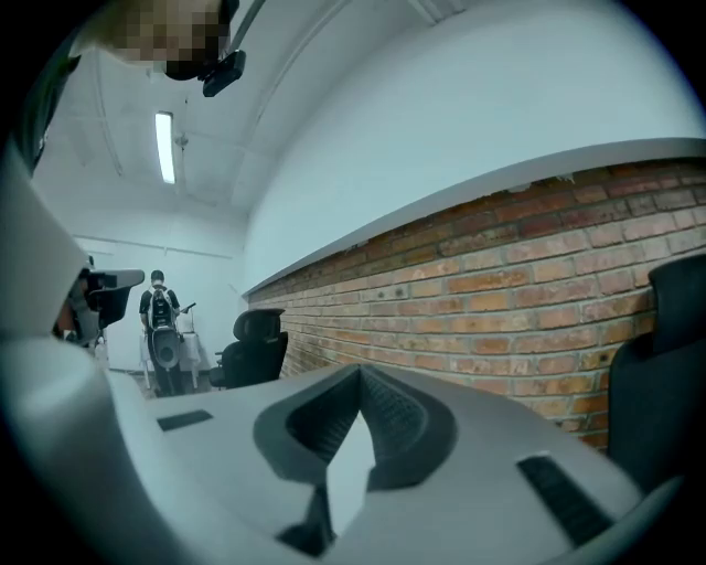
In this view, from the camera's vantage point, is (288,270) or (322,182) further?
(288,270)

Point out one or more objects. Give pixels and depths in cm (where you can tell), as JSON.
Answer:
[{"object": "person", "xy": [161, 300]}, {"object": "black chair", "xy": [255, 342], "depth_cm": 72.4}]

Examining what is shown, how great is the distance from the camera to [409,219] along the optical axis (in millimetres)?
516

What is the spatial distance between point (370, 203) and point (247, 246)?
2786mm

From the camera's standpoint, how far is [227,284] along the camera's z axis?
103.89 inches

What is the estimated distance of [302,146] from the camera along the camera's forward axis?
1220 mm

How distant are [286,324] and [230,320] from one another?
7.006ft

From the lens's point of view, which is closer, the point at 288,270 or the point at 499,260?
the point at 499,260

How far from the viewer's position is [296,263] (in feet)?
3.144

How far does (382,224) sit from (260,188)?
2.871 m

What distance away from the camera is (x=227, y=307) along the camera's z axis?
101.24 inches

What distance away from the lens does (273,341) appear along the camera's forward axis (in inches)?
32.66

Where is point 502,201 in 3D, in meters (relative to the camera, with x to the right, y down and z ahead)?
(0.424, -0.230, 0.363)

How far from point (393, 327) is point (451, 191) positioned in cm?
48.2

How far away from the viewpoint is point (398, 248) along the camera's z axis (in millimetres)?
618

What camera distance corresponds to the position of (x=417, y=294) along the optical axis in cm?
54.6

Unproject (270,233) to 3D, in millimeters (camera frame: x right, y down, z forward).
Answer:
(-825, -452, 1465)

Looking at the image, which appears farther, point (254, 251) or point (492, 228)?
point (254, 251)
